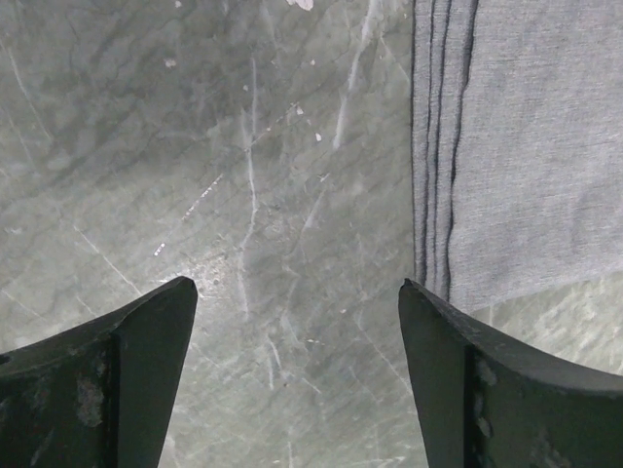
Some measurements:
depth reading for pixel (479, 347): 8.5 cm
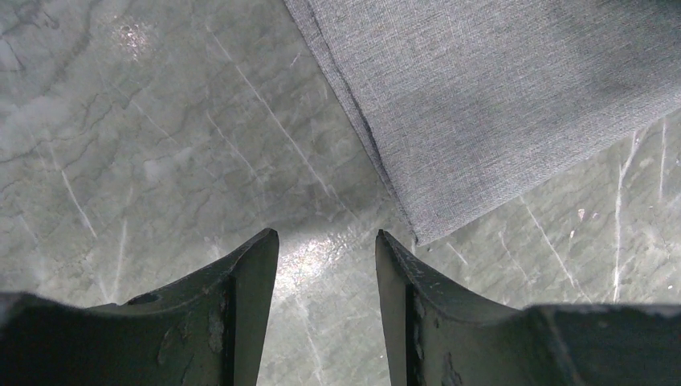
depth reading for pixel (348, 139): 16.5 cm
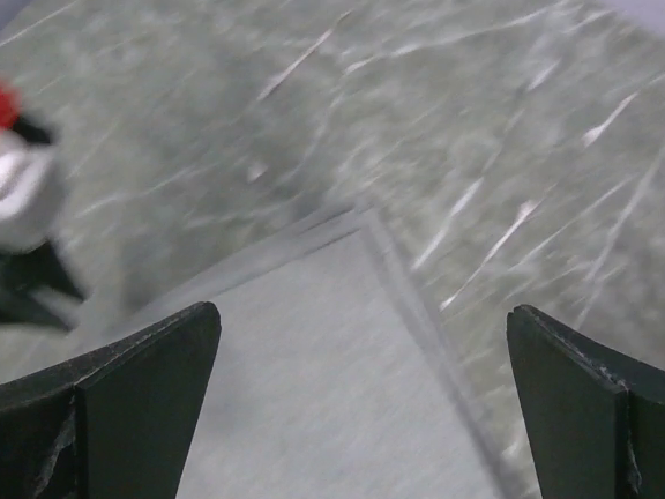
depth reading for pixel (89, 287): 41.8 cm
